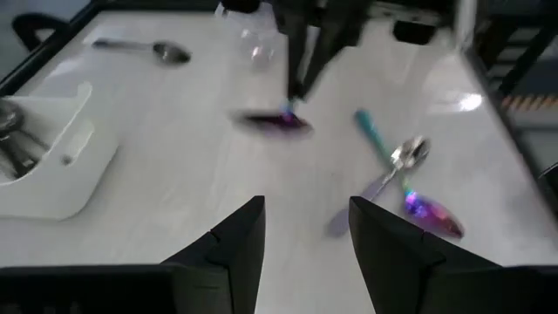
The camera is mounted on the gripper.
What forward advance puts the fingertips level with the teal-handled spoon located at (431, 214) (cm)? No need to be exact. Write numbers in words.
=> seventeen centimetres
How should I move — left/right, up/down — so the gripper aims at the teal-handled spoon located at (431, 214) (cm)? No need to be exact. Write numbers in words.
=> fifteen centimetres right, then ten centimetres down
